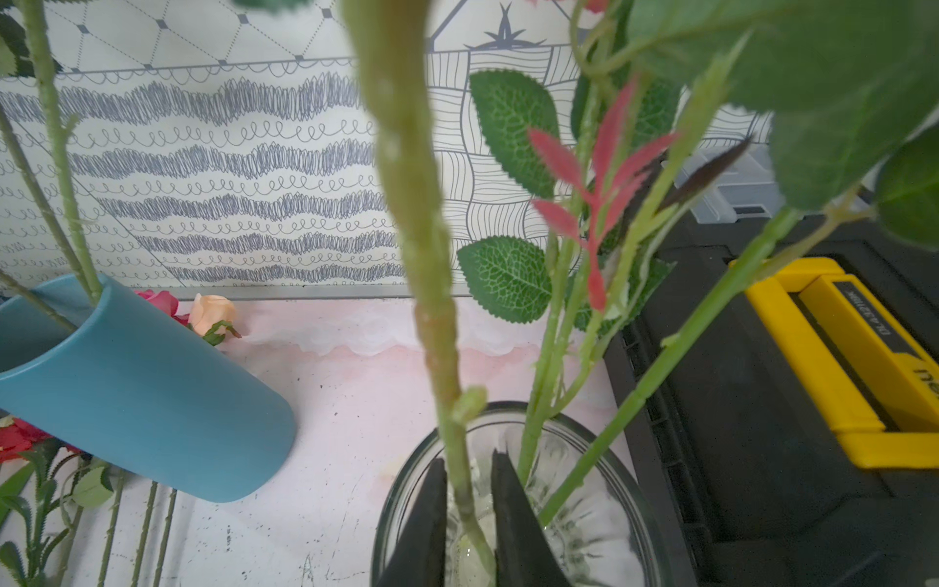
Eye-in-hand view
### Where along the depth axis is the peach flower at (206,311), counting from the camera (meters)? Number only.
0.390

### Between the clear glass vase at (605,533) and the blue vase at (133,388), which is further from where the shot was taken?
blue vase

